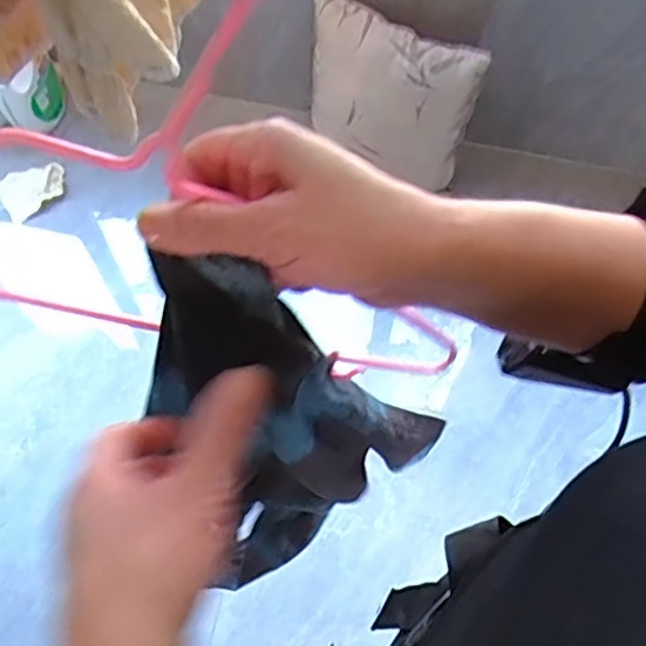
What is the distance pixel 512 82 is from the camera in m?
1.53

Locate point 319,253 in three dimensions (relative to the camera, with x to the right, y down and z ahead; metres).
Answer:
(-0.001, -0.027, 0.275)

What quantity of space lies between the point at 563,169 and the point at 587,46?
0.24 metres

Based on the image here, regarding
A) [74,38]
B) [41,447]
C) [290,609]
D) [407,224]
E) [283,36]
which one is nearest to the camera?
[407,224]

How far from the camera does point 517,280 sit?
0.960ft

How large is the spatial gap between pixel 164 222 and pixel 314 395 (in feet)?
0.56

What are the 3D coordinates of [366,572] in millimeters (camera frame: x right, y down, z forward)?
(83, 475, 1264)

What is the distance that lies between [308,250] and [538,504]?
120.4 centimetres

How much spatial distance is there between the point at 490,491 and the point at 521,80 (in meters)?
0.89

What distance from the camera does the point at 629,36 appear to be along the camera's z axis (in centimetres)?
136.9

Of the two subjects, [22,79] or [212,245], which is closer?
[212,245]

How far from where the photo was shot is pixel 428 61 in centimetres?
132.7

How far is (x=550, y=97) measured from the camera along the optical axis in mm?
1536

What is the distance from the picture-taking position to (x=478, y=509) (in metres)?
1.33

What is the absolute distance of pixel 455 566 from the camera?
0.36 metres

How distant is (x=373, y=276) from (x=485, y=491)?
1.16 m

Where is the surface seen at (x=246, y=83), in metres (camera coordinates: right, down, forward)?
(-0.174, -0.550, 1.641)

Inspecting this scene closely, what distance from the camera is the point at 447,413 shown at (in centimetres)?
135.1

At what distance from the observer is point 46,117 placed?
5.361 ft

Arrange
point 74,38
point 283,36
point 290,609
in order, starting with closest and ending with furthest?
point 74,38
point 290,609
point 283,36

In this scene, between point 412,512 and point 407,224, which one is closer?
point 407,224

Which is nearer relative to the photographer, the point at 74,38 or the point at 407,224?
the point at 407,224

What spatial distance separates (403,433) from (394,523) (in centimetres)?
79.8
